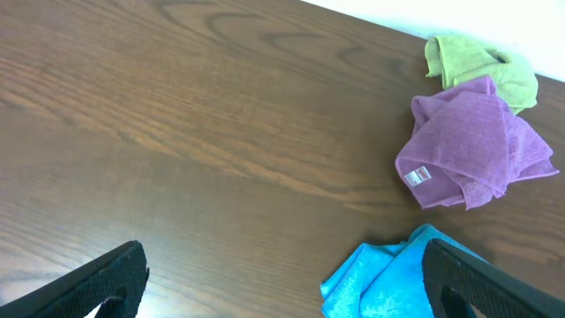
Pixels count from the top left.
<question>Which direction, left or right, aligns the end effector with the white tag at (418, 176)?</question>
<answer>Relative to my fingers, the white tag at (418, 176) is on my right.</answer>
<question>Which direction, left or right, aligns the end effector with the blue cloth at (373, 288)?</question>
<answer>Relative to my fingers, the blue cloth at (373, 288) is on my right.</answer>
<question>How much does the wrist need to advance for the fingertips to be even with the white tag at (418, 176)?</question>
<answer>Only counting the approach direction, the white tag at (418, 176) is forward of the fingertip plane by 30.3 centimetres.</answer>
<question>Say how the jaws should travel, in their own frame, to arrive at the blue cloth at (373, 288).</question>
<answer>The fingertips will meet the blue cloth at (373, 288) after a gripper-frame move of 11.4 centimetres to the right, 21.9 centimetres down and 18.0 centimetres forward.</answer>
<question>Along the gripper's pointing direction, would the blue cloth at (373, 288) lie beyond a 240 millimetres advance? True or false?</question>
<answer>false</answer>
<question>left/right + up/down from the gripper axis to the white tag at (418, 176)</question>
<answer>The in-plane displacement from the gripper axis to the white tag at (418, 176) amounts to 20.4 centimetres to the right and 12.9 centimetres down.</answer>
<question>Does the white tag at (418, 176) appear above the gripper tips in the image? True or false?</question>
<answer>True.</answer>
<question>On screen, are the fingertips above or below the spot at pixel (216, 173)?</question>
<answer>In the image, the fingertips are below the spot at pixel (216, 173).</answer>
